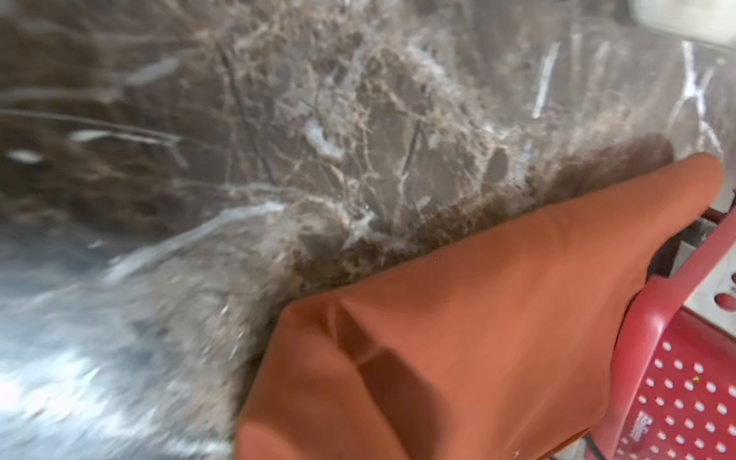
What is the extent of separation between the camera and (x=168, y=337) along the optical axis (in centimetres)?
12.1

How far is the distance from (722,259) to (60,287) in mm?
428

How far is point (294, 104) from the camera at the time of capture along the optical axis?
0.111 metres

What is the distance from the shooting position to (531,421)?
27.7 cm

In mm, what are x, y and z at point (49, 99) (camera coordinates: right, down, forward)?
(-52, -20, 82)

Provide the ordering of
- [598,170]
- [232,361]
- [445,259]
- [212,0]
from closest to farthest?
1. [212,0]
2. [232,361]
3. [445,259]
4. [598,170]

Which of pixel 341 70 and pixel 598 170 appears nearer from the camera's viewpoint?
pixel 341 70

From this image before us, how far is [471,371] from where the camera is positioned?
184mm

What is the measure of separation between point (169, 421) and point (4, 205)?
71mm

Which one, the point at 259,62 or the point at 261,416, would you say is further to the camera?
the point at 261,416

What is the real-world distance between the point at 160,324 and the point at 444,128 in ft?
0.307

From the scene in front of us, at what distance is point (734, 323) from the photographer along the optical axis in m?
0.327

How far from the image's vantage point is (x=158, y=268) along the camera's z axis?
11.0cm

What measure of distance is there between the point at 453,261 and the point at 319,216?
5.4cm

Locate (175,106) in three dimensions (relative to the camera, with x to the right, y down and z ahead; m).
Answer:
(-0.037, -0.022, 0.095)

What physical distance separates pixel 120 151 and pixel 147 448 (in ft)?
0.262

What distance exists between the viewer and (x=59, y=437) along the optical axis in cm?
11.5

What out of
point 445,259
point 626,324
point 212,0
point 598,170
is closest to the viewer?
point 212,0

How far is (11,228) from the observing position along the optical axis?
0.290 ft

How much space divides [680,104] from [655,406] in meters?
0.243

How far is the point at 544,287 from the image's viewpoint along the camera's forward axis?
200mm

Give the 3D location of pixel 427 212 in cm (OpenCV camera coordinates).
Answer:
(2.1, -0.6, 16.3)

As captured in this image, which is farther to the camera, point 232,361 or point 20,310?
point 232,361
